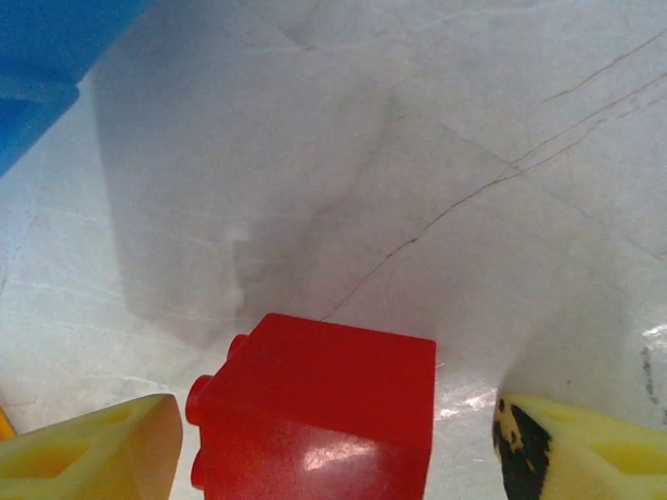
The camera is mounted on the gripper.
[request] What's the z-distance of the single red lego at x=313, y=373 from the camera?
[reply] 7.7 centimetres
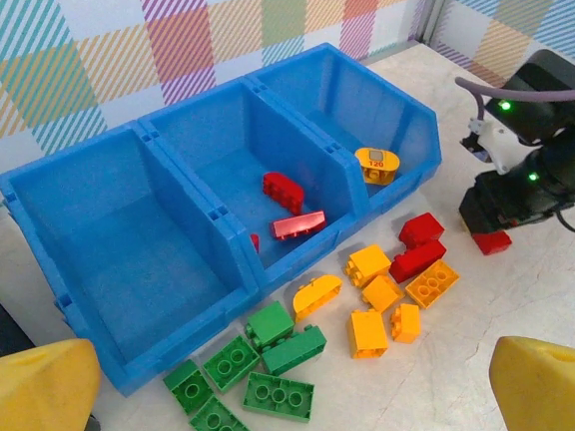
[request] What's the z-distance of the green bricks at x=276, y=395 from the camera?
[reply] 37.4 centimetres
